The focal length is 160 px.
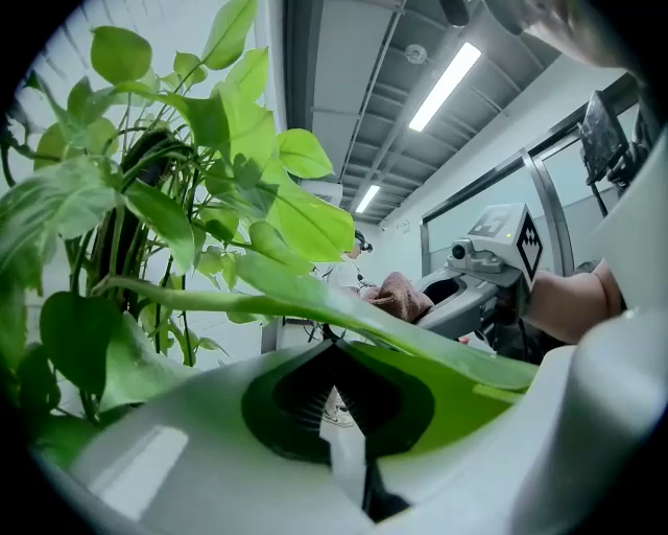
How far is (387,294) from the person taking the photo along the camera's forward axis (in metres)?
0.117

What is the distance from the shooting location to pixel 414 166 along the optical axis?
2.435 m

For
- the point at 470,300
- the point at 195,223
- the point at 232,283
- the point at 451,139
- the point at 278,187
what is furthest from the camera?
the point at 451,139

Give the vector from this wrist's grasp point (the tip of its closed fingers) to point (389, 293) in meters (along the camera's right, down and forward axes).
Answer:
(0.035, -0.032, 0.005)

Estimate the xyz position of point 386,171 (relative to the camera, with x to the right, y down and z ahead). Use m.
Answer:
(0.978, -1.707, 2.563)

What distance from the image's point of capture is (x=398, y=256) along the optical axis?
3.591 metres

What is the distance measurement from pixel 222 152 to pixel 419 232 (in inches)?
132.21

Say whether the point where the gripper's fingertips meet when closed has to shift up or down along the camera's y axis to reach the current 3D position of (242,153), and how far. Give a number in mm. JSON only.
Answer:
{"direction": "up", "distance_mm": 151}

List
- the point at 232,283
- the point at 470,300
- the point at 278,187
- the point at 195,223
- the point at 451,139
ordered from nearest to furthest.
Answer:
the point at 470,300, the point at 278,187, the point at 195,223, the point at 232,283, the point at 451,139

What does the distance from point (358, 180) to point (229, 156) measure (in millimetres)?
3422

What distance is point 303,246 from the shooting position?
0.206 metres

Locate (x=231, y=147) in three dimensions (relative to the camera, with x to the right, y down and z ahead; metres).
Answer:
(-0.098, -0.112, 0.115)

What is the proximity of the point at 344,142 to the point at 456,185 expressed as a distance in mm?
1818

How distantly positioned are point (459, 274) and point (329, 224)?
0.165 m

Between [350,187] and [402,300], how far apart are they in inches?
144.42

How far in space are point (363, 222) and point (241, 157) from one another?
4.886m

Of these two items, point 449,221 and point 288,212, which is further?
point 449,221

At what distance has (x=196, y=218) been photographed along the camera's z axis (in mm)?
208

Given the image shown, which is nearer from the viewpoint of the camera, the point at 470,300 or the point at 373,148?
the point at 470,300

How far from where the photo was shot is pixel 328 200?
2.813 m

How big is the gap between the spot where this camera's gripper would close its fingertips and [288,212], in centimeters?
15.1

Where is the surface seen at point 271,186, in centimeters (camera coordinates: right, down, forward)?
(-6.5, -8.3, 15.1)

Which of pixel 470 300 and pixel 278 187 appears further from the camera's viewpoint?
pixel 278 187

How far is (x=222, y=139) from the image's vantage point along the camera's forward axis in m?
0.107

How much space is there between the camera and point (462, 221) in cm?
192.4

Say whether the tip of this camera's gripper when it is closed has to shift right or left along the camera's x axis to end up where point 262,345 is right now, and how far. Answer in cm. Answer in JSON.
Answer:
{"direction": "left", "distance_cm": 92.5}

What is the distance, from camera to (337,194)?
2670 mm
